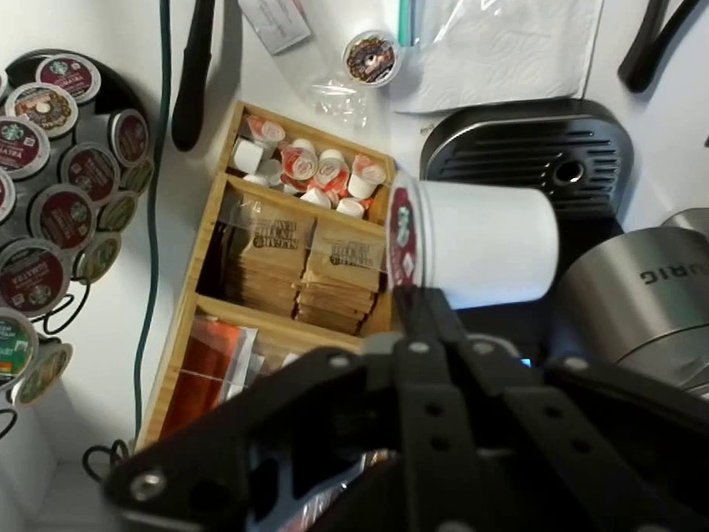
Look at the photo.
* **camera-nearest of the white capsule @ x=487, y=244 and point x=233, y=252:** white capsule @ x=487, y=244
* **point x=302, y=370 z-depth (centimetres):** 11.6
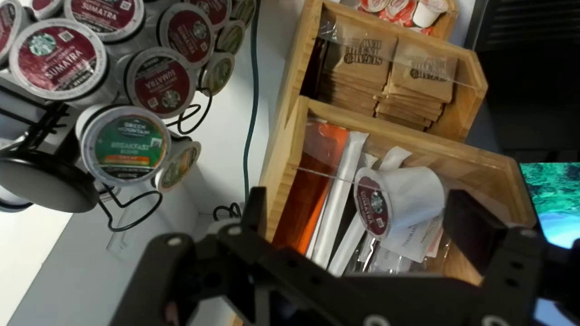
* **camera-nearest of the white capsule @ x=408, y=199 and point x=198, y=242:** point x=198, y=242
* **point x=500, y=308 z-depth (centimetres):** 7.3
